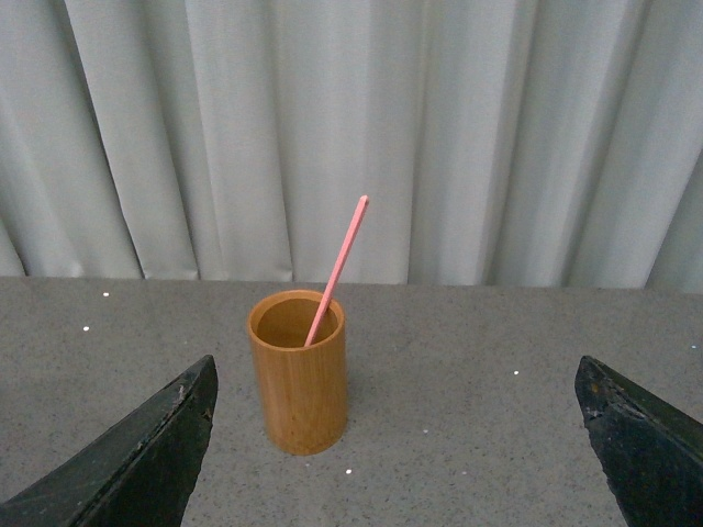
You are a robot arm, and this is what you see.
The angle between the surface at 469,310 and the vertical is 90°.
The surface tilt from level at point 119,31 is 89°.
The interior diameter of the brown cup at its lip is 3.0in.
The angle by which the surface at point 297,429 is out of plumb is 0°.
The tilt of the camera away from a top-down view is 59°.
